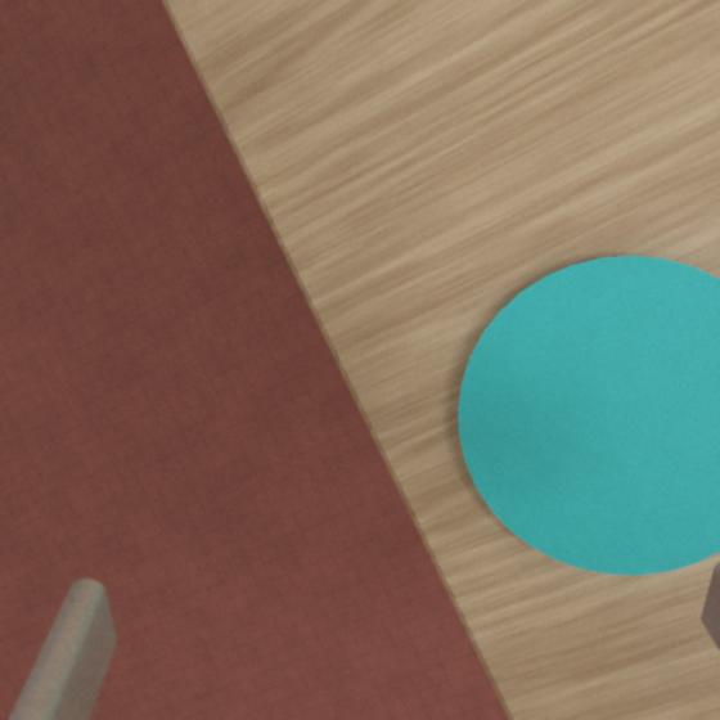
From where this photo was taken, how far away is the coaster seen at x=602, y=415? I need it in cm. Reply in plain English.
About 19.9 centimeters from the camera.

What's the range from the camera to point x=81, y=485? I need it in cm. Reply in plain English.
Around 130.1 centimeters.

Depth reading at point x=412, y=302? I need it in cm. Reply in plain English.
Roughly 21.0 centimeters from the viewpoint.

Could you check if point x=144, y=352 is closer to the camera than 300 centimeters?
yes

From the camera's point of view, which is nearer: point x=494, y=292 or point x=197, y=435? Reply in plain English.
Point x=494, y=292 is closer.

Who is nearer to the camera, point x=541, y=439 or point x=220, y=385? Reply in plain English.
point x=541, y=439

